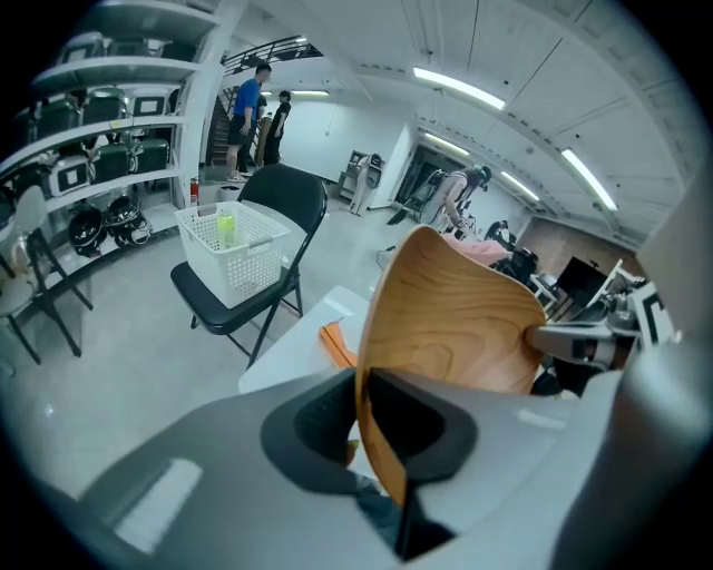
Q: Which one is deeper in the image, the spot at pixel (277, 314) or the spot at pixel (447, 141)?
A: The spot at pixel (447, 141)
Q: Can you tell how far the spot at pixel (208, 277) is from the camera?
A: About 38.6 cm
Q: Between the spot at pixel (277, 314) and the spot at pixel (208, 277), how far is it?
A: About 60.6 cm
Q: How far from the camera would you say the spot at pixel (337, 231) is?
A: About 230.7 cm
